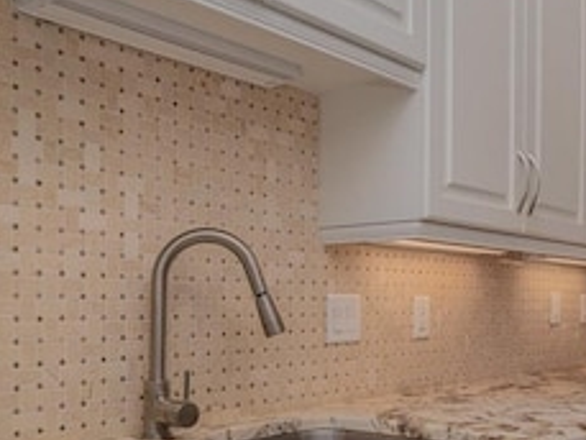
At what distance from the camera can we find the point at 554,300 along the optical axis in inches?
108

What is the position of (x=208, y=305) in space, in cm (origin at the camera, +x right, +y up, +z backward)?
(-17, -19, -162)

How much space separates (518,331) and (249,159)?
131cm

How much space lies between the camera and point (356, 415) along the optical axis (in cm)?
165

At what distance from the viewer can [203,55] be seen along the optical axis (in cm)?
151

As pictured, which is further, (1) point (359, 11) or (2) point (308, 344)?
(2) point (308, 344)

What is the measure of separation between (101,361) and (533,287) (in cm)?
173

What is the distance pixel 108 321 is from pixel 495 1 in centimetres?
118

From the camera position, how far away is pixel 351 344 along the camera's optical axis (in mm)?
1921

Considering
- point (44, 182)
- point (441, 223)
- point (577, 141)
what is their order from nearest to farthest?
point (44, 182)
point (441, 223)
point (577, 141)

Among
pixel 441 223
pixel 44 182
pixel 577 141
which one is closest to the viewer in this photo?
pixel 44 182

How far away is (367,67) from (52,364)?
0.82m

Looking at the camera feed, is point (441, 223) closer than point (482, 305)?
Yes

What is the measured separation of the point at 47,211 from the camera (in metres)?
1.39

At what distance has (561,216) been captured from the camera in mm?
2046

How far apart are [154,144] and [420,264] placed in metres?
0.91

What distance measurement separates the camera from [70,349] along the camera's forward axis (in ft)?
4.57

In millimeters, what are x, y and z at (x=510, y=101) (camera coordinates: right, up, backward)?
(557, 298, -1867)

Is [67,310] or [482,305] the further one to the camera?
[482,305]

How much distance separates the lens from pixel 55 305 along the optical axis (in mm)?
1380

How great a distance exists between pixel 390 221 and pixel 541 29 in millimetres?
753

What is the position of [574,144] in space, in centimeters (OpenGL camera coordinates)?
(83, 22, -211)

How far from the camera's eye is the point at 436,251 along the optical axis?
85.0 inches
